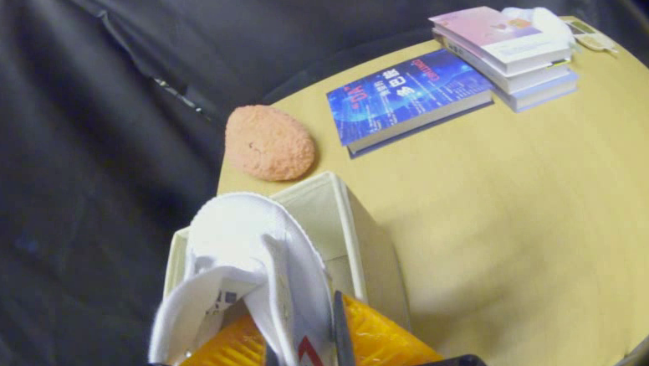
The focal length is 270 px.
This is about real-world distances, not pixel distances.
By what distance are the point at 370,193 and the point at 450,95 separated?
215mm

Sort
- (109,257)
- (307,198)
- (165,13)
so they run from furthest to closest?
1. (165,13)
2. (109,257)
3. (307,198)

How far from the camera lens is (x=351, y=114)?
0.447 metres

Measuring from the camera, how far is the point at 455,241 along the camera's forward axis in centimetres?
29.4

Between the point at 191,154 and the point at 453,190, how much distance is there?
68.3 cm

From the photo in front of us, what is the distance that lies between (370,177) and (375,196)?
3.9 centimetres

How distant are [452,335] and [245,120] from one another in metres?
0.474

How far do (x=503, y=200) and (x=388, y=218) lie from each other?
0.156 metres

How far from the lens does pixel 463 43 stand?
0.379 meters

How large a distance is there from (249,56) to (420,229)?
65.8 centimetres

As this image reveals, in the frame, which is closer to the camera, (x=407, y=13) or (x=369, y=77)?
(x=369, y=77)

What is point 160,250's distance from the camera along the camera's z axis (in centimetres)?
53.7

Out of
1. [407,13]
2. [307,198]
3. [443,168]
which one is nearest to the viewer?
[307,198]

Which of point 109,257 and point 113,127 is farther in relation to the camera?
point 113,127

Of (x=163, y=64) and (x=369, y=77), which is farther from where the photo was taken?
(x=163, y=64)

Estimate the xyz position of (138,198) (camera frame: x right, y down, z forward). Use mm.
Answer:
(-431, 34, 533)

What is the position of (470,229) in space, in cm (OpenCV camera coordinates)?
(17.6, 6.0, 29.3)

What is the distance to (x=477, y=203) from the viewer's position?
306 mm

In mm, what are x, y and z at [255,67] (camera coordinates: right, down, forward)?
(-187, -374, 690)

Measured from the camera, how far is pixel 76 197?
1.224 feet

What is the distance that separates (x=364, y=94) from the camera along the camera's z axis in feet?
1.530

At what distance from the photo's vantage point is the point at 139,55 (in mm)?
552

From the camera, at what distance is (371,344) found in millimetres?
89
